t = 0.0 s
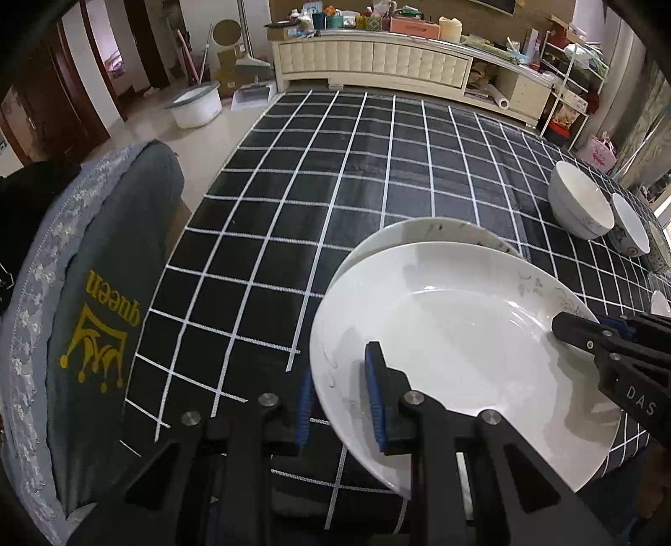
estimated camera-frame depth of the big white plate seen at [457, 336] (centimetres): 14.5
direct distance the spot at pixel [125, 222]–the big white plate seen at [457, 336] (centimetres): 49.9
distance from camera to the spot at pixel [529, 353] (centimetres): 13.2
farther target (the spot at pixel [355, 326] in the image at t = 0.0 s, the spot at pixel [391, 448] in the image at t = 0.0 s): spot at pixel [355, 326] in the image at t = 0.0 s
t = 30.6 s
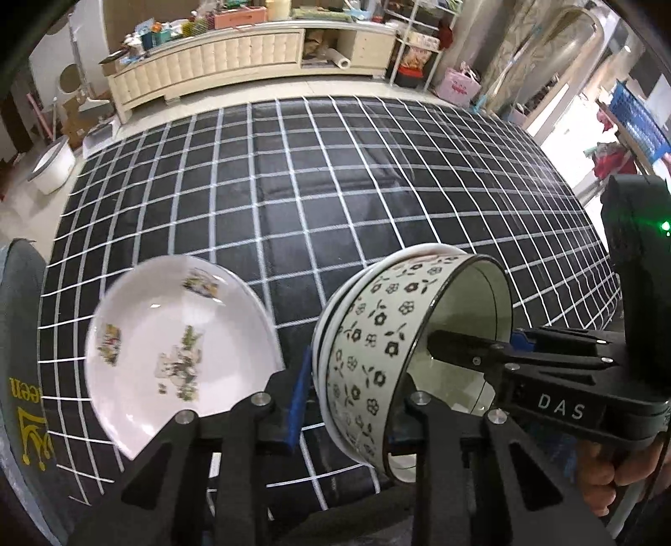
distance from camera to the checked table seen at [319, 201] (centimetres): 28.4
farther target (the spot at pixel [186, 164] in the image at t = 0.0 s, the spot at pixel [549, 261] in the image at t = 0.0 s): spot at pixel [186, 164] in the image at t = 0.0 s
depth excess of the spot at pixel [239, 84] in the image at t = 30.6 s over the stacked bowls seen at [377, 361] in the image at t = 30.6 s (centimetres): 103.0
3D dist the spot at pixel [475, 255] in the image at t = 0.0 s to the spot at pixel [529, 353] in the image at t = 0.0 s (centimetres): 8.2
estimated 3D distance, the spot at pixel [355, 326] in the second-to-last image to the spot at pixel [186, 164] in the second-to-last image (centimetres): 124.0
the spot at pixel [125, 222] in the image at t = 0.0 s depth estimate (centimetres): 32.3
